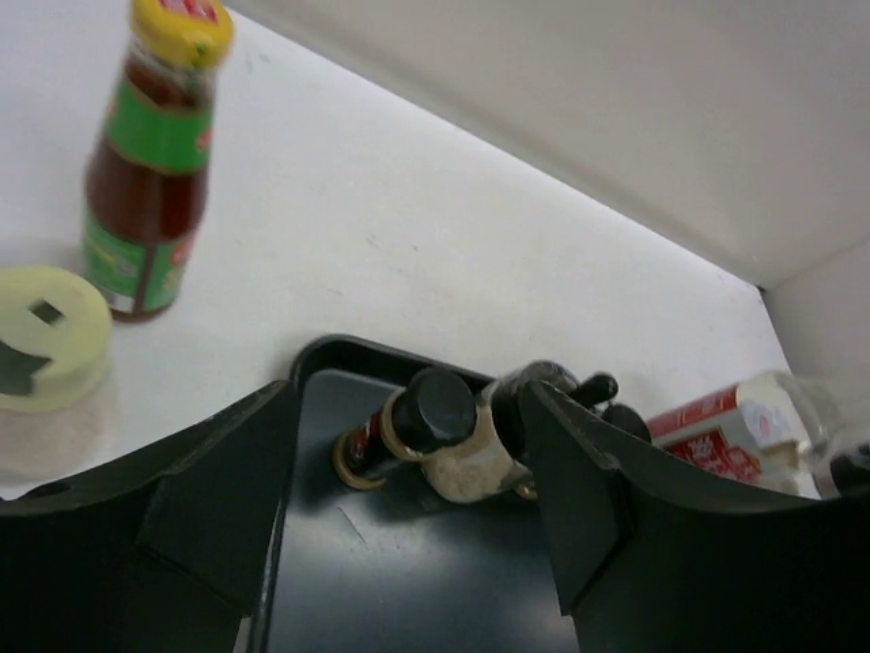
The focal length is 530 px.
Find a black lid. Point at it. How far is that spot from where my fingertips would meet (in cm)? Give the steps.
Where the fingertips would meet: pixel (408, 393), depth ≈ 14.9 cm
Black lid: pixel (437, 411), depth ≈ 26.3 cm
Forward = object depth - fingertip depth = 26.3 - 14.9 = 11.4 cm
Right of the fingertips ≈ 1.1 cm
Down from the fingertips ≈ 2.2 cm
Distance = sqrt(forward^2 + right^2 + down^2) = sqrt(11.4^2 + 1.1^2 + 2.2^2) = 11.7 cm
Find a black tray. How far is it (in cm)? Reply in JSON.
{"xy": [390, 567], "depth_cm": 32.3}
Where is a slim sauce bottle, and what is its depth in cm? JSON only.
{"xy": [146, 180], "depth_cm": 21.9}
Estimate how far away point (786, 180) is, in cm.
69.1
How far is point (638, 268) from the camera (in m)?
0.66
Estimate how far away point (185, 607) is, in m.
0.09
